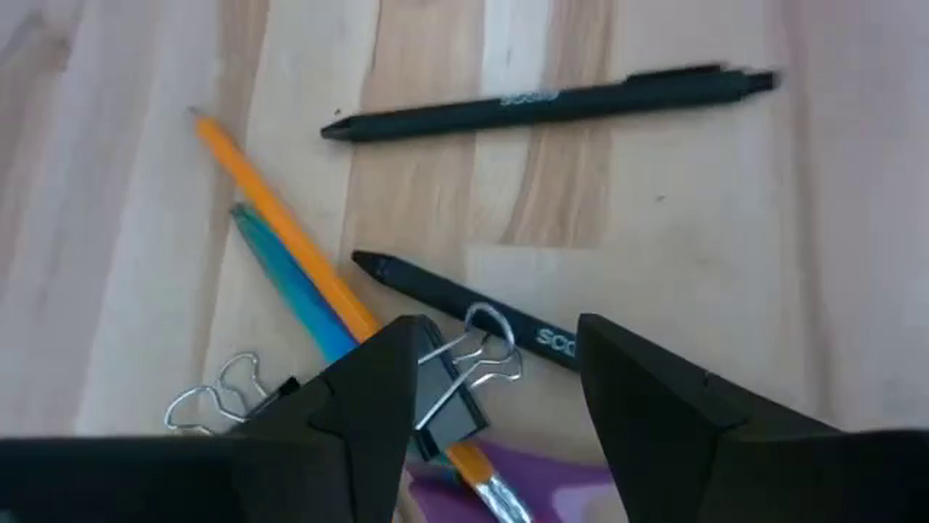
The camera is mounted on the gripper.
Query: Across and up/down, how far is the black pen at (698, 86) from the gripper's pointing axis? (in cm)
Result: 6.3 cm to the right; 5.6 cm up.
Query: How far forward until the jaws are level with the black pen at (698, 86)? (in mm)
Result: About 59 mm.
